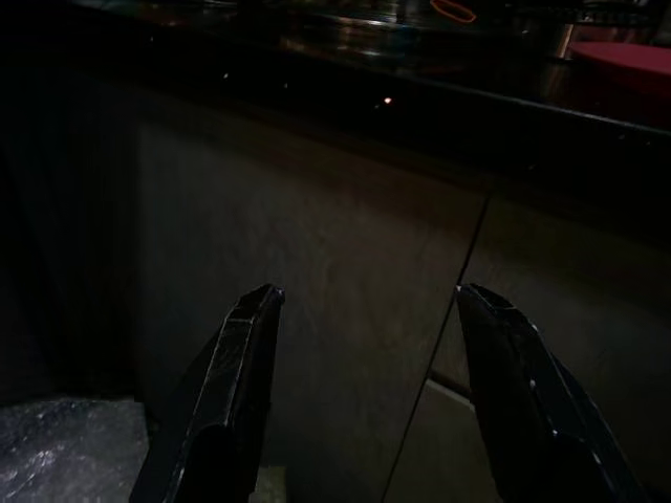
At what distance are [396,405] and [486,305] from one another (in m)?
0.33

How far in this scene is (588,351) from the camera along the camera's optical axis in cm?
27.9

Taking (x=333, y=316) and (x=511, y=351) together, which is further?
(x=333, y=316)

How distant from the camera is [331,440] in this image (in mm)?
467

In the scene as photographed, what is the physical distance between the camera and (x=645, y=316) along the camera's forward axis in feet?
0.82

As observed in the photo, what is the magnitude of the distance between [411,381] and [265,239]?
184mm

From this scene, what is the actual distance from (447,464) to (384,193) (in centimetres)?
26.3

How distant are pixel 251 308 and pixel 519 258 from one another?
0.23 meters

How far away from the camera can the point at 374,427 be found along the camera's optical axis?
42.1 centimetres

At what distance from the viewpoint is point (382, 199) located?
31.5 cm

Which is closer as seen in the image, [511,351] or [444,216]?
[511,351]

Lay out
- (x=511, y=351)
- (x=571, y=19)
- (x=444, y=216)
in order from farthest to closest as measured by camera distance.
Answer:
(x=571, y=19) → (x=444, y=216) → (x=511, y=351)

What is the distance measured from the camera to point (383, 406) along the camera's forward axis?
0.40 metres

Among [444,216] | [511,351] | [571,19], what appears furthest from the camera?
[571,19]

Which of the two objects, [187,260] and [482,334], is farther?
[187,260]

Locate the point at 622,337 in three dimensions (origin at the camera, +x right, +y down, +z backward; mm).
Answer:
(175, 59, -263)

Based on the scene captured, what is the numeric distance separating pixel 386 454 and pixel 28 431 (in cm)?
37.9

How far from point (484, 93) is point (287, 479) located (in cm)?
52.4

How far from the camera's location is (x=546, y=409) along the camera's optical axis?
6.9cm

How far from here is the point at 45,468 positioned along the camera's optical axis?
1.307ft

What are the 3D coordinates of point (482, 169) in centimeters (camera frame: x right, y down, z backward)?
(8.5, -4.5, -25.5)

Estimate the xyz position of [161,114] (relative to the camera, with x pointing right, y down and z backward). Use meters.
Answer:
(-0.170, -0.122, -0.403)

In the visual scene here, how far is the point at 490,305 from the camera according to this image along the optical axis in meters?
0.10
